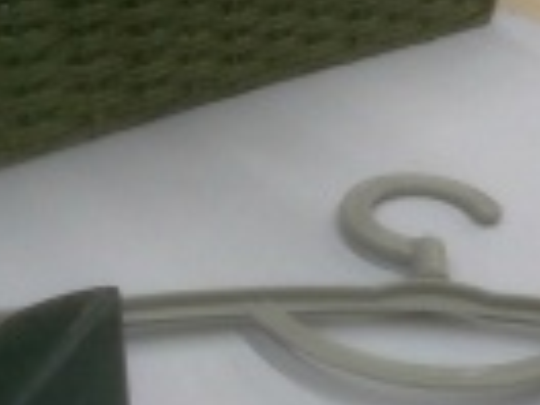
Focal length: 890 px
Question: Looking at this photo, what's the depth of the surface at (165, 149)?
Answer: From the viewpoint of this photo, the surface at (165, 149) is 394 mm away.

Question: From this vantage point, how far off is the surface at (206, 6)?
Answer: Along the camera's viewing axis, the surface at (206, 6) is 405 mm out.

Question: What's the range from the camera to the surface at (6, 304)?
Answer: The range from the camera to the surface at (6, 304) is 305 mm.

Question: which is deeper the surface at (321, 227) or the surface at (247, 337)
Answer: Seen from the camera, of the surface at (321, 227) and the surface at (247, 337) the further one is the surface at (321, 227).

